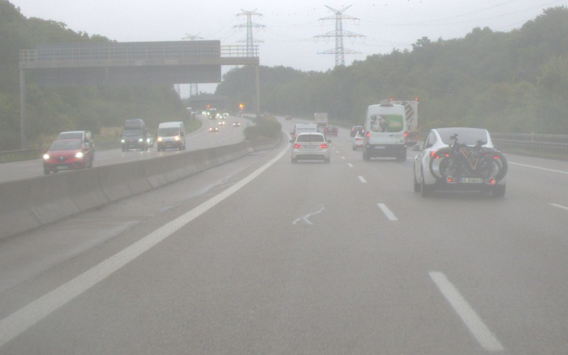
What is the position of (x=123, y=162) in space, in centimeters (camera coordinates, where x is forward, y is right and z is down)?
(3468, -354, -32)

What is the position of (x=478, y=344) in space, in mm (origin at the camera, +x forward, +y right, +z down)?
(11090, 1382, 1184)

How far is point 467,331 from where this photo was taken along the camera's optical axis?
11.8 metres

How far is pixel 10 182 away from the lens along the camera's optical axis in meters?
22.7

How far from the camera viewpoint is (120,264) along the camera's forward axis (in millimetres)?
17804

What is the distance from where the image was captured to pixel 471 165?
33.3 meters

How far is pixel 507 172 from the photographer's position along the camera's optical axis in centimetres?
3364

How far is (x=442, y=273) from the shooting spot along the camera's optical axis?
16.6m

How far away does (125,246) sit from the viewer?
20.4 metres

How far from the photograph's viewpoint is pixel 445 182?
34.0 metres

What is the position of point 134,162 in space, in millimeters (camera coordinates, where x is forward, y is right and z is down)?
(36070, -3434, -334)

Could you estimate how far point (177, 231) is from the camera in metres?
23.7
